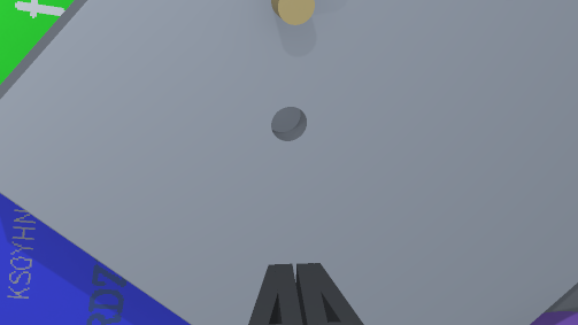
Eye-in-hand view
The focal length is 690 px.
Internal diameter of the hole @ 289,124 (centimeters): 1.1
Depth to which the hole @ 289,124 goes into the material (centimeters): 0.8
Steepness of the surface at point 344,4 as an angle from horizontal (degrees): 0
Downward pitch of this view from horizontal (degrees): 63
